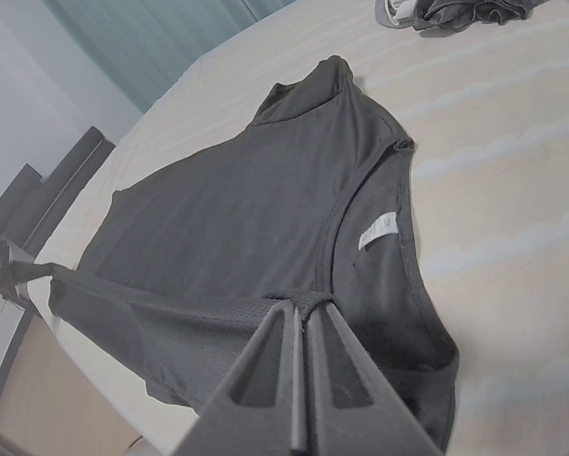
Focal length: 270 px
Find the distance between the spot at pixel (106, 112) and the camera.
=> Close to 205.5 cm.
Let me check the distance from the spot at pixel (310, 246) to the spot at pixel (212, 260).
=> The distance is about 11.3 cm.
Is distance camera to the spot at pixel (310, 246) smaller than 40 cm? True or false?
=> true
